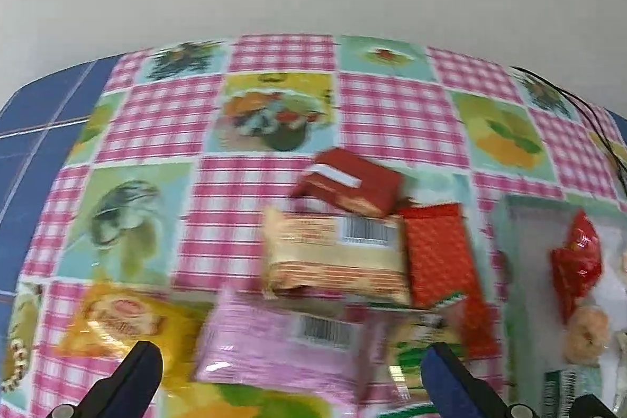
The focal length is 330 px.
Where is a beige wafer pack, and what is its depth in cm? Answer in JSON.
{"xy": [354, 254], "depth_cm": 19.5}
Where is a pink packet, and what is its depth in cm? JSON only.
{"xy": [251, 343], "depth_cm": 16.8}
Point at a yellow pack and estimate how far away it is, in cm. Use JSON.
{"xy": [112, 316], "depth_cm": 16.8}
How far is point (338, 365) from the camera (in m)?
0.170
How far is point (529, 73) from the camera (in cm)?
32.9
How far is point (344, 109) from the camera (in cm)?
28.8
